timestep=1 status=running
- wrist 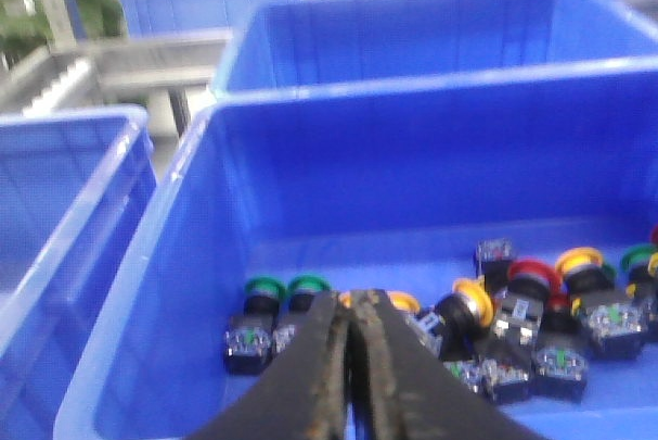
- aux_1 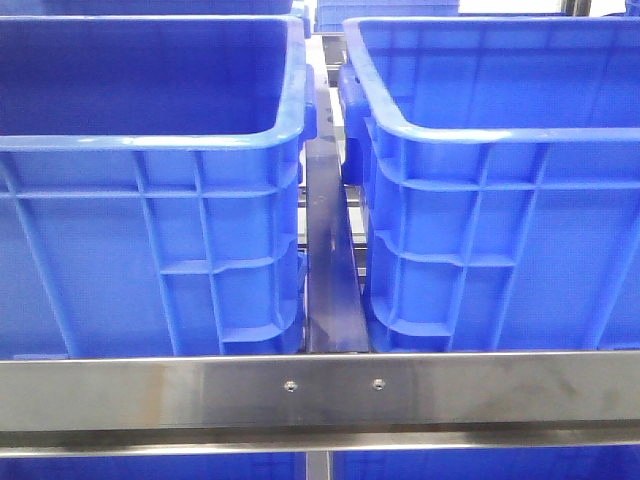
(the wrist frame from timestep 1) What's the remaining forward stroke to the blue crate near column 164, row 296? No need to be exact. 174 mm
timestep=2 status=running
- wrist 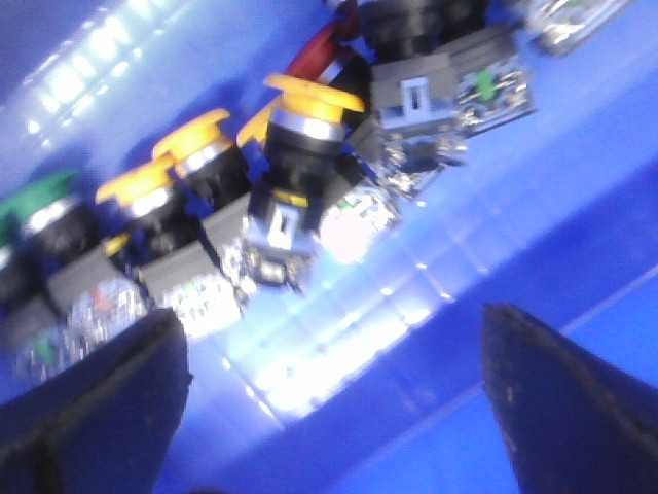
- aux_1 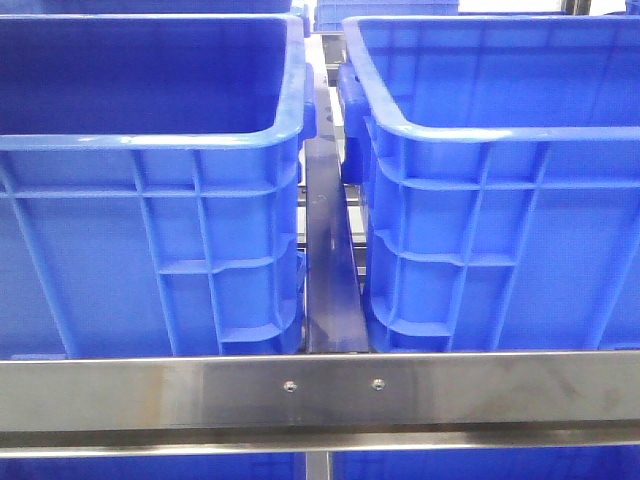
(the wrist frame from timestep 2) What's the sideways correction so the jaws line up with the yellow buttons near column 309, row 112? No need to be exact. Left by 6 mm
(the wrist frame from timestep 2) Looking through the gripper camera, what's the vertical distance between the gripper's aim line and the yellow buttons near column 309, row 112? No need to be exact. Up by 46 mm
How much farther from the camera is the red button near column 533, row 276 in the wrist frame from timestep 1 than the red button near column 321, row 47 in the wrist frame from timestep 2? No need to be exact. 199 mm
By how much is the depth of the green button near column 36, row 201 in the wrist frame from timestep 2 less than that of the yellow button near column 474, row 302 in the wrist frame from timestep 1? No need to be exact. 167 mm
